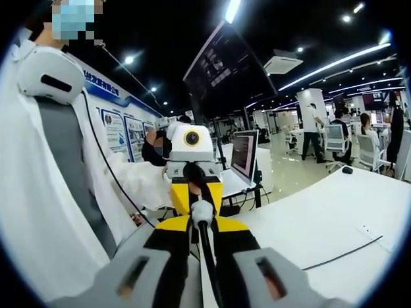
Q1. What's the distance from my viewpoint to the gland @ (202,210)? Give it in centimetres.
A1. approx. 12.5 centimetres

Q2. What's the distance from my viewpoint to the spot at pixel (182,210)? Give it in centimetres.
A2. approx. 16.2 centimetres

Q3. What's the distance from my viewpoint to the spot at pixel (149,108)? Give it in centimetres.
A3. approx. 372.8 centimetres

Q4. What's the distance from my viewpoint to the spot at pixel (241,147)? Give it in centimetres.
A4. approx. 73.8 centimetres

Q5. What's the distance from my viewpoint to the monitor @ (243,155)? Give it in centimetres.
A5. approx. 69.2 centimetres

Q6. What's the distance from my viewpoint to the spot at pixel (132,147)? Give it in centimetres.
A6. approx. 243.6 centimetres

